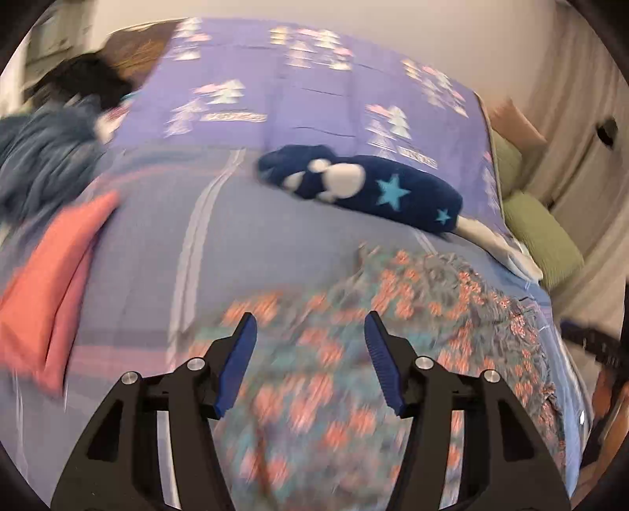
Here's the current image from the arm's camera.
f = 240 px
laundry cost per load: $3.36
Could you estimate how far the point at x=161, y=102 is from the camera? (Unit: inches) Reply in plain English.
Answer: The range from the camera to the point at x=161, y=102 is 21 inches.
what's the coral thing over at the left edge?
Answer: a folded piece of cloth
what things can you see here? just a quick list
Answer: bed, sheets, folded cloth, star-patterned plush, cushions, curtain, gripper
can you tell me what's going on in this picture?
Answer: a robot-style gripper is held over a bed with a crumpled floral cloth, a navy plush item with stars and some folded fabric on it.
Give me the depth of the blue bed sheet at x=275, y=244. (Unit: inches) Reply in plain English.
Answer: The distance from the camera to the blue bed sheet at x=275, y=244 is 10 inches.
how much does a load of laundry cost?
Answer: $3.36
